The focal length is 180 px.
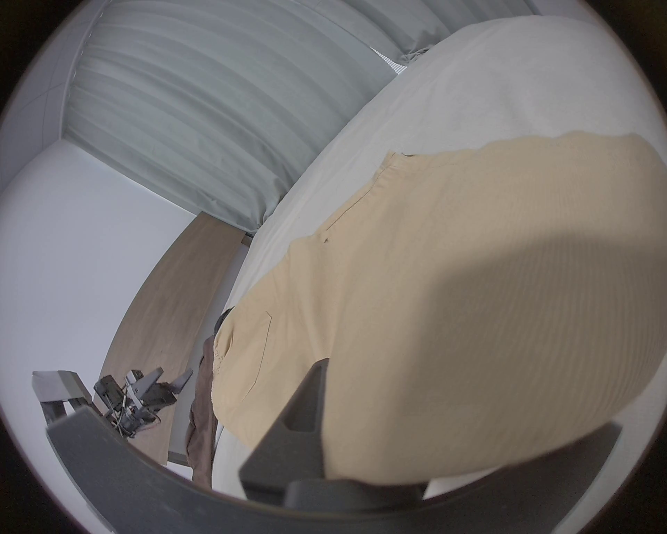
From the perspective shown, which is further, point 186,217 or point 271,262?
point 186,217

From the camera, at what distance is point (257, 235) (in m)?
1.186

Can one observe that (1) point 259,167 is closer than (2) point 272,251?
No

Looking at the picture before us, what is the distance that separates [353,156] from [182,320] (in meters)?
1.028

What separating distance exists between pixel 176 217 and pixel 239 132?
75.6cm

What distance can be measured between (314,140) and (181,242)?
102.8 cm

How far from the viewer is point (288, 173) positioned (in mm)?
1050

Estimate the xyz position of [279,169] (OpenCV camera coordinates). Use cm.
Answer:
(-32.9, -61.7, 101.9)

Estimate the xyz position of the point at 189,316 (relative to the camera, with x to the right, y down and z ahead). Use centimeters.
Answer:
(-74.1, 25.2, 76.8)

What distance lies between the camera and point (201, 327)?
786 millimetres

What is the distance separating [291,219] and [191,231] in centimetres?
96.0

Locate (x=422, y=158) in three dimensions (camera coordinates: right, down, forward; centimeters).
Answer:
(9.5, -11.5, 15.9)

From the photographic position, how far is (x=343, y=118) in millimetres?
812

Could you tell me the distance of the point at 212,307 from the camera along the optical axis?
2.896 ft

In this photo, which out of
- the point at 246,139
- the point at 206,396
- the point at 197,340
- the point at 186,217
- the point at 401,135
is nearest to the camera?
the point at 401,135

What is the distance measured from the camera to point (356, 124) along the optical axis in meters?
0.574

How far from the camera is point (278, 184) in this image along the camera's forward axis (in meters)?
1.057

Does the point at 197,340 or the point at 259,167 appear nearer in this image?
the point at 197,340

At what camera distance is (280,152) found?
3.079ft

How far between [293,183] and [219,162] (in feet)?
1.683

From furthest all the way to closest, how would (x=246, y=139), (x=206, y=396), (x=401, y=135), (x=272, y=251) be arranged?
(x=246, y=139), (x=272, y=251), (x=206, y=396), (x=401, y=135)

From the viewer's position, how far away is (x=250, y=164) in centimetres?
95.6

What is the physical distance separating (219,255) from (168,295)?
16.42 inches
